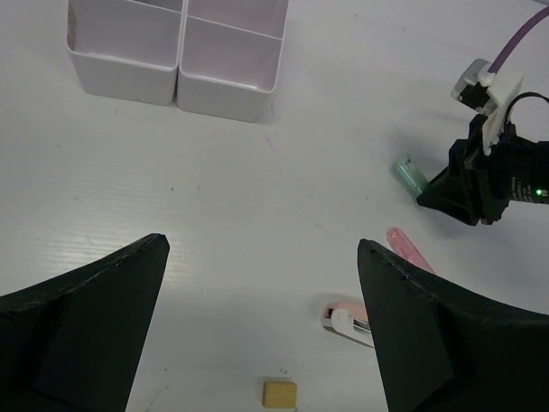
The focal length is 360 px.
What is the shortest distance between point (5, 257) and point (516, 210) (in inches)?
24.82

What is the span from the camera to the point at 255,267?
380 mm

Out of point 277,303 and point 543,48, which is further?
point 543,48

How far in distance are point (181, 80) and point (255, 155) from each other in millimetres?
115

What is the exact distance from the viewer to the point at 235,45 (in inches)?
13.72

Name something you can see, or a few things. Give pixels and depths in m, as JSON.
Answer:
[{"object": "tan block", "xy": [279, 394], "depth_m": 0.351}, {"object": "white divided box", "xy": [225, 71], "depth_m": 0.389}]

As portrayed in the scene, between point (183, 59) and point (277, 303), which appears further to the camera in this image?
point (277, 303)

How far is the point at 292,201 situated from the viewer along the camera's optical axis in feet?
1.34

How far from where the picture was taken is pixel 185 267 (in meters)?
0.36

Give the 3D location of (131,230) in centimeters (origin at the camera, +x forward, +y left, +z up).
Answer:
(34.9, 14.1, -2.5)

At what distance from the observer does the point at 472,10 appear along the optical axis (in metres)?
0.58

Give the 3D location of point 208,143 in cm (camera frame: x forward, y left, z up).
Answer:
(39.2, 7.3, 6.9)

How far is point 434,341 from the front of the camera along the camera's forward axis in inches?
3.03

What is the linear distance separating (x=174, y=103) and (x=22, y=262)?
214 millimetres

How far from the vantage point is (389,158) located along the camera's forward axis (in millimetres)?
464

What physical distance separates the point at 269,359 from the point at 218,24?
0.33 metres

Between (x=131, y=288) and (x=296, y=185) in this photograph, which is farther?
(x=296, y=185)

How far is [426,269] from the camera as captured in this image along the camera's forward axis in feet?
1.46
